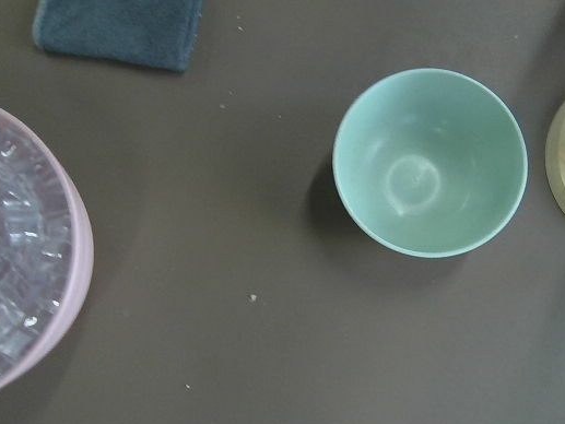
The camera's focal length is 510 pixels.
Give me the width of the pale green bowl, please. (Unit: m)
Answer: 0.13 m
